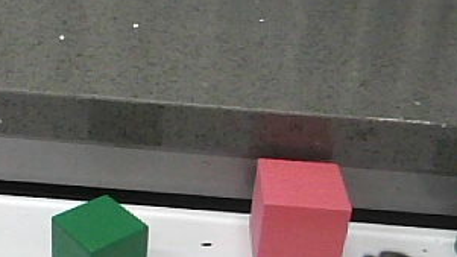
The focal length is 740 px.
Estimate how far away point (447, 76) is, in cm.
62.4
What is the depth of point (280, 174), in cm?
54.2
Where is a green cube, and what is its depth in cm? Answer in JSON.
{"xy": [99, 242], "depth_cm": 48.1}
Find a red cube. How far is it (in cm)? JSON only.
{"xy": [301, 204], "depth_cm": 50.9}
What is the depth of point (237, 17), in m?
0.727
